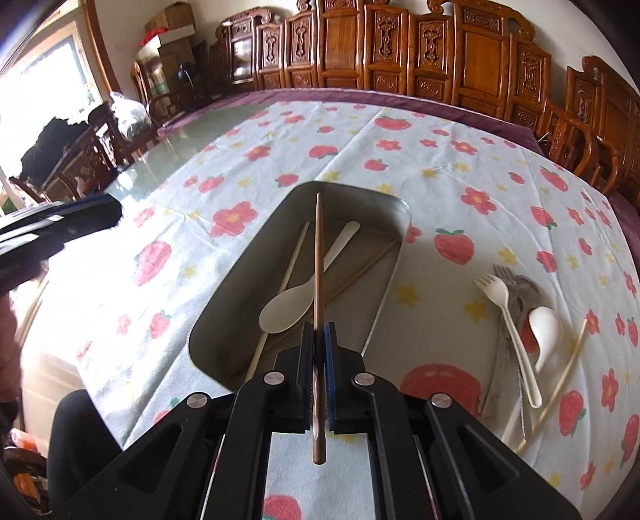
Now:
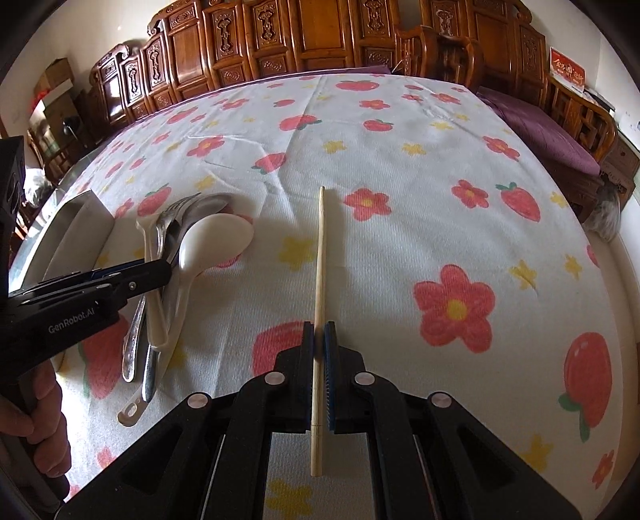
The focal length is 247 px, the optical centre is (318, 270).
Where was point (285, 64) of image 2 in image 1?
[442, 92]
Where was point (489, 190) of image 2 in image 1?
[625, 322]
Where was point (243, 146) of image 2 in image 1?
[519, 226]
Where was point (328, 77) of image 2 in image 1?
[527, 154]
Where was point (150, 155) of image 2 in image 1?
[392, 164]
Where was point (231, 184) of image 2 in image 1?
[530, 271]
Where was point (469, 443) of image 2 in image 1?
on the gripper
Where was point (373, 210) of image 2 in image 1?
[594, 328]
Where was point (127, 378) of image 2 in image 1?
hidden
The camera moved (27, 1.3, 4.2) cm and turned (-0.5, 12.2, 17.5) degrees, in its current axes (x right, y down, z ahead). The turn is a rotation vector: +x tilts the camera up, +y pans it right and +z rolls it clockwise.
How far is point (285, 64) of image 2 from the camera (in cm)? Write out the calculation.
Match in image 1: (442, 92)
Lens distortion: too large to triangulate
Estimated depth ≈ 83.3 cm
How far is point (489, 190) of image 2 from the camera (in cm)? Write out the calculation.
Match in image 1: (625, 322)
Lens distortion: too large to triangulate
Estimated depth ≈ 17.6 cm
